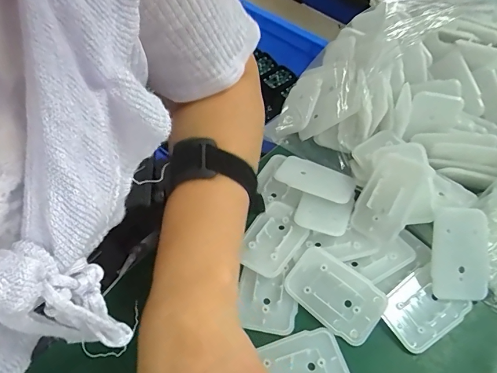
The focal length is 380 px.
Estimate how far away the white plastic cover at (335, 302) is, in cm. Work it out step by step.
Edge pixels: (295, 263), (376, 324)
Physical size ≈ 7.5 cm
Size in pixels = √((376 - 295)² + (324 - 263)²) = 101 px
Depth = focal length · physical size / size in pixels = 380 · 7.5 / 101 = 28.2 cm
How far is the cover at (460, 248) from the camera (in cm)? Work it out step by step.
Edge pixels: (460, 207), (460, 300)
Physical size ≈ 7.0 cm
Size in pixels = 300 - 207 = 93 px
Depth = focal length · physical size / size in pixels = 380 · 7.0 / 93 = 28.6 cm
